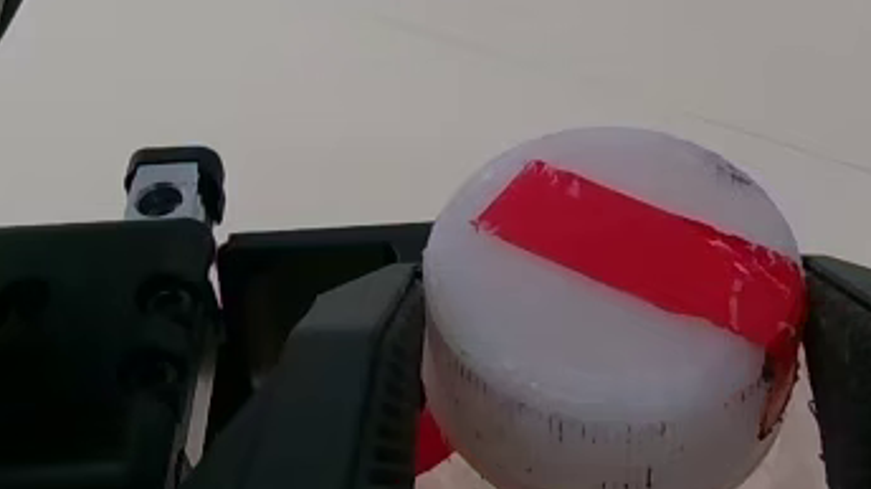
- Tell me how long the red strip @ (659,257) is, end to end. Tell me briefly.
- I'd say 3.3 cm.
